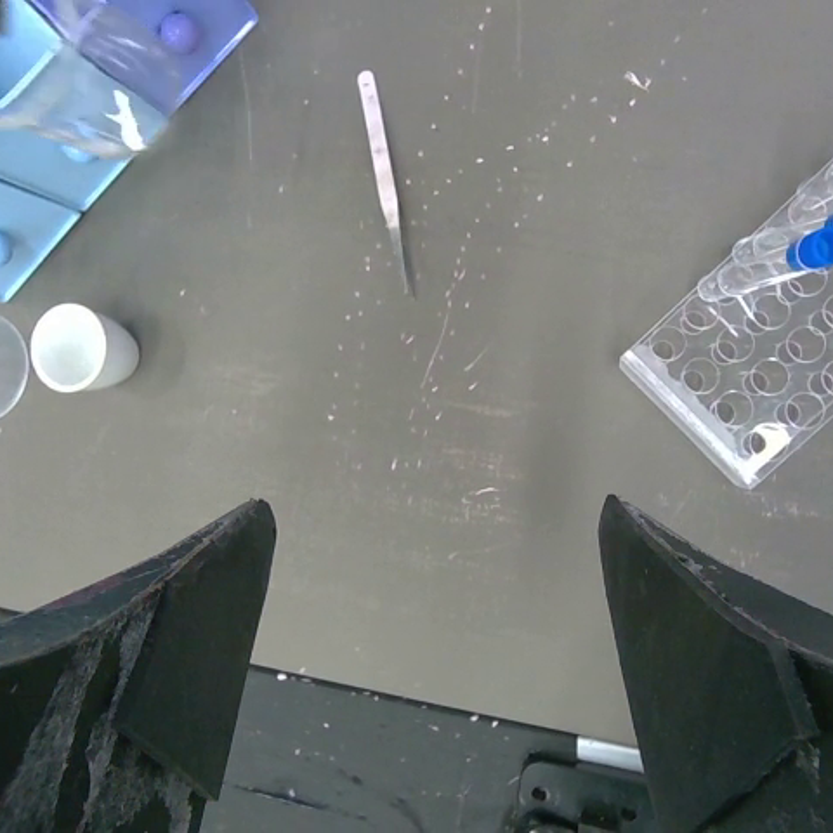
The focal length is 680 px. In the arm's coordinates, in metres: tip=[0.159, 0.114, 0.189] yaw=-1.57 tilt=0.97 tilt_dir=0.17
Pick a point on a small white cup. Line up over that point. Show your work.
Small white cup: at (84, 351)
Going straight down, the gripper lands at: (530, 492)
Error right in the picture ~ -0.224 m
Error up in the picture ~ 0.069 m
Picture right, in the arm's axes = (cos(yaw), sin(yaw)) = (cos(-1.57), sin(-1.57)) = (0.001, -1.000)
Picture up, in the arm's axes = (-sin(yaw), cos(yaw)) = (1.000, 0.001)
Move = error right * picture right + error up * picture up = -0.224 * (0.001, -1.000) + 0.069 * (1.000, 0.001) = (0.069, 0.224) m
New position = tip + move = (0.159, 0.114) + (0.069, 0.224) = (0.228, 0.338) m
Distance to move = sqrt(0.069**2 + 0.224**2) = 0.234 m
Lined up to begin with (within 0.02 m)? 0.234 >= 0.02, so no
